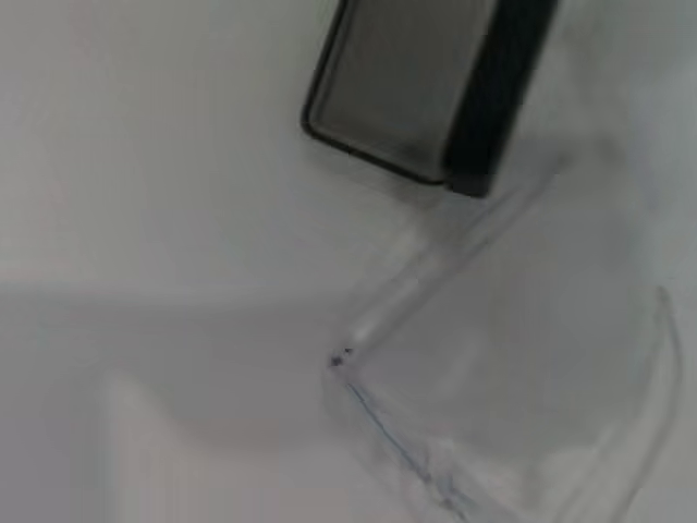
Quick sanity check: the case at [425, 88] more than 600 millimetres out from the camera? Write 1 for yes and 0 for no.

0

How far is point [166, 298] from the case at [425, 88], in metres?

0.148 metres

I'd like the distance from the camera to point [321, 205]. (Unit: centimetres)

29.9 centimetres

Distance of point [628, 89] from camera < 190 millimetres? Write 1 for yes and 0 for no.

0

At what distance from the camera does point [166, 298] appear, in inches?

11.2 inches

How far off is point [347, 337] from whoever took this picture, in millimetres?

305 millimetres

